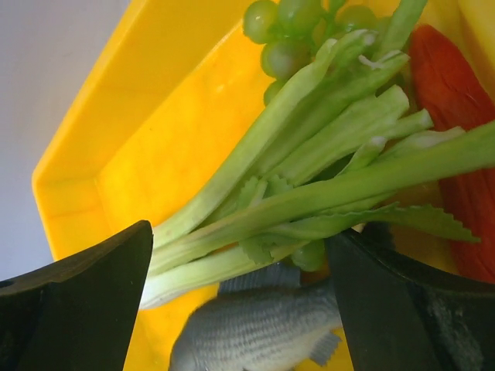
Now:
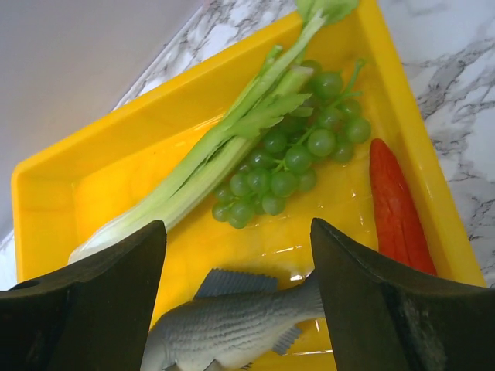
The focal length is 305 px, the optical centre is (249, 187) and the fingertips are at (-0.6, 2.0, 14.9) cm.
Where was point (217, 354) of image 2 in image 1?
[246, 364]
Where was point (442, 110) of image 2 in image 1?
out of view
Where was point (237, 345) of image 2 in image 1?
[265, 355]
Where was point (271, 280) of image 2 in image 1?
[291, 271]
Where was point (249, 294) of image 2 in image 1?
[269, 289]
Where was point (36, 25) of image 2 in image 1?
out of view
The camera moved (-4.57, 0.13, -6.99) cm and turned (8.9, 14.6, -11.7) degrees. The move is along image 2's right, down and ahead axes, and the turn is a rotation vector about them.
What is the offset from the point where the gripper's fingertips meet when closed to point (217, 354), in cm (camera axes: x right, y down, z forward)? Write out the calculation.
Same point in image 1: (246, 364)
Lens distortion: small
With the camera's turn undone = (246, 364) rotated by (-8.9, -14.6, 11.7) degrees = (113, 433)
Shift in x = 113 - 217 = -104 px
Pixels from centre = 113 - 249 = -136 px
Depth = (focal length · move right - pixels from centre · move ahead) / shift = (305 · (-4.57) - (-136) · (-6.99)) / (-104) = (-1393.85 - 950.64) / (-104) = -2344.49 / (-104) = 22.5 cm
Right of the camera ≈ -2.4 cm
Down from the camera ≈ 12.5 cm
From the fingertips = (right, down, depth) - fingertips = (-2.4, 12.5, 22.5) - (-0.6, 2.0, 14.9) = (-1.8, 10.5, 7.6) cm
If I closed now, would that point be between the fingertips? no
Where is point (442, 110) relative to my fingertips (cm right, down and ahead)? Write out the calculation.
Same point in image 1: out of view, so can't triangulate
Depth ≈ 21.2 cm
Right of the camera ≈ 13.6 cm
Down from the camera ≈ -5.4 cm
From the fingertips = (right, down, depth) - fingertips = (13.6, -5.4, 21.2) - (-0.6, 2.0, 14.9) = (14.2, -7.4, 6.3) cm
If I closed now, would that point be between the fingertips? no
